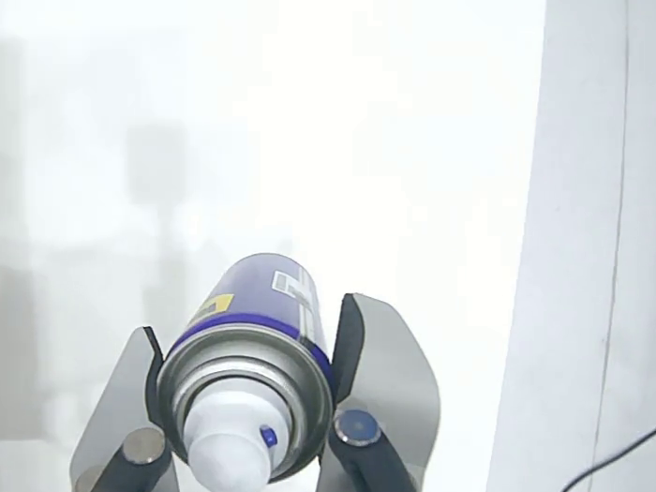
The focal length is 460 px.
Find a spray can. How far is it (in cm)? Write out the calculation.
Location: (246, 378)
Edges: (160, 393), (329, 362)
Size in pixels = sqrt((329 - 160)**2 + (393 - 362)**2) = 172 px
Physical size ~ 3.9 cm
Depth = focal length * physical size / size in pixels = 460 * 3.9 / 172 = 10.4 cm
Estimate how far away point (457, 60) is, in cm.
23.4
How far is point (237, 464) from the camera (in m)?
0.086
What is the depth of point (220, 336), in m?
0.098
